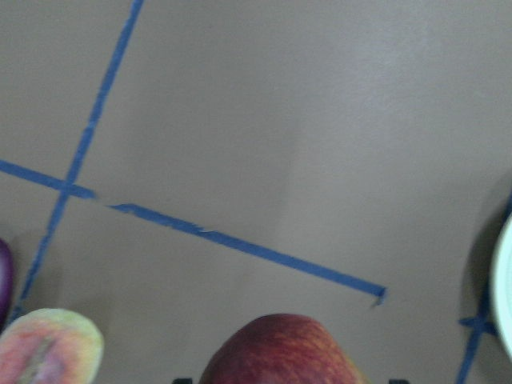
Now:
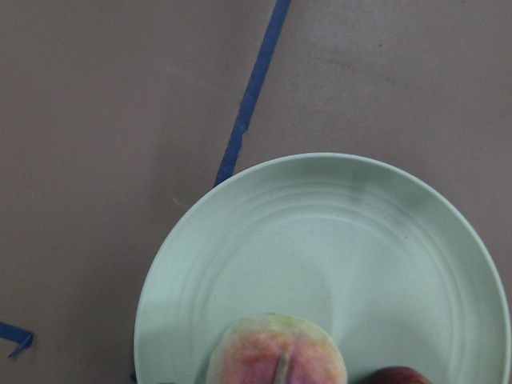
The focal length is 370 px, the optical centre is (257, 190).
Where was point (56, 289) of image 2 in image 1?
[404, 254]
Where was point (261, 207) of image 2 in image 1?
out of view
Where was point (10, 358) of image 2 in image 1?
[372, 305]
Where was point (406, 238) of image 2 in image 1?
out of view
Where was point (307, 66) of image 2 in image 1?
out of view
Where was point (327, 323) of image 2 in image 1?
out of view
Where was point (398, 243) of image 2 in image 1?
out of view
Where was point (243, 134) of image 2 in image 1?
out of view
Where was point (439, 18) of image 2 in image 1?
out of view
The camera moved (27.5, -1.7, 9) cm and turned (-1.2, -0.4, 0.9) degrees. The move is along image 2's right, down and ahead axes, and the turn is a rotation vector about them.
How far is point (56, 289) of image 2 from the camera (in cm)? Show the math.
In image 1: (404, 254)
Lens distortion: small
Corrected for the turn = (404, 254) rotated by (1.2, 0.4, -0.9) degrees = (407, 244)
Shift in x = 407 - 56 = 351 px
Pixels from centre = 407 - 257 = 150 px
Depth = (focal length × move right - pixels from centre × move ahead) / shift = (370 × 27.5 - 150 × 9) / 351 = (10175 - 1350) / 351 = 8825 / 351 = 25.1 cm
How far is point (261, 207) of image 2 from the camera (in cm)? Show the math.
In image 1: out of view, so can't triangulate
Estimated depth ≈ 24.5 cm
